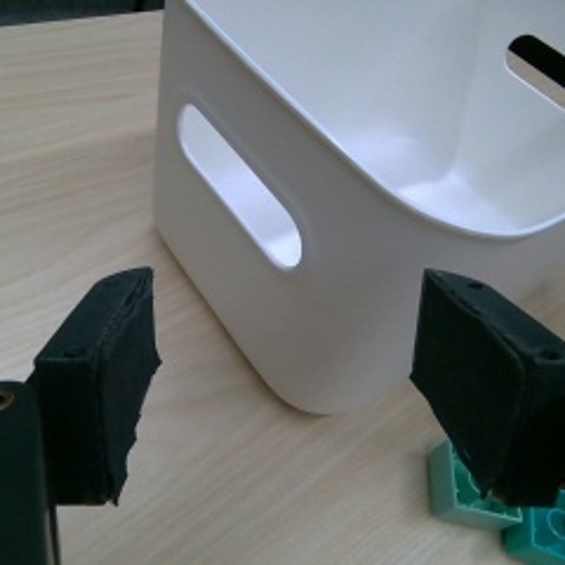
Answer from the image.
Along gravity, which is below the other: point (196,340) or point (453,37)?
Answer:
point (196,340)
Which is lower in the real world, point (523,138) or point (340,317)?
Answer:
point (523,138)
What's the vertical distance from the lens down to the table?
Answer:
23.2 centimeters
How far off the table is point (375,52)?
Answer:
8.0 centimeters
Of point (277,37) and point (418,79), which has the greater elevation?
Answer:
point (277,37)
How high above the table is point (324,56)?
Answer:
8.3 centimeters
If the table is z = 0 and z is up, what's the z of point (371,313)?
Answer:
10.2 centimeters
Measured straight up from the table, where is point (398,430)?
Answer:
0.0 centimeters
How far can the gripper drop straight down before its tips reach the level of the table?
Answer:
14.2 centimeters
